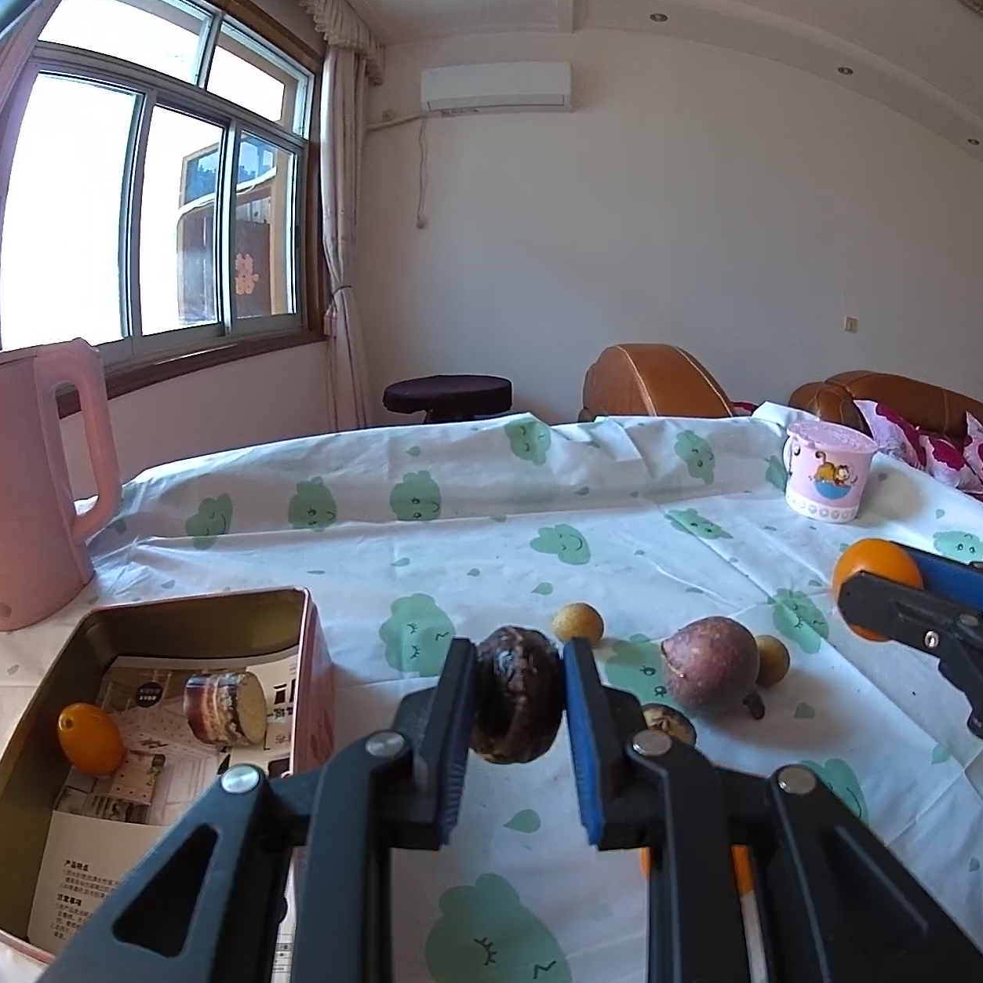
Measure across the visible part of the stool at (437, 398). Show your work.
True size: about 57.6 cm
Edges: (383, 403), (512, 393)
Apparent size = sqrt((512 - 383)^2 + (403 - 393)^2) = 129 px
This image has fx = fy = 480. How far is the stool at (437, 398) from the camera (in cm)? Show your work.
Depth = focal length * true size / apparent size = 480 * 57.6 / 129 = 214.3 cm
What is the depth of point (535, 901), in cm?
12.9
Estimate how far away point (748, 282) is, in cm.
214.6
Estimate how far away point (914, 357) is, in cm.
216.6
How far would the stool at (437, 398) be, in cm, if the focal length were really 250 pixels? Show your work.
Depth = focal length * true size / apparent size = 250 * 57.6 / 129 = 111.6 cm
